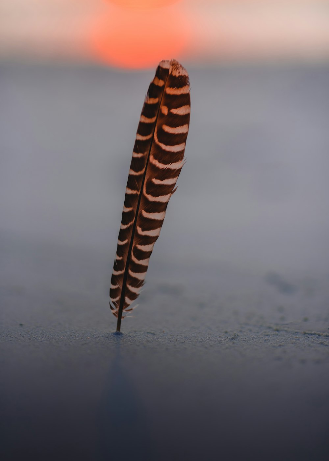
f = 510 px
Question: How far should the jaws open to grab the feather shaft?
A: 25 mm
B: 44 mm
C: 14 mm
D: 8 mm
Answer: A

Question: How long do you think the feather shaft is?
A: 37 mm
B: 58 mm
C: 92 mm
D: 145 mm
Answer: D

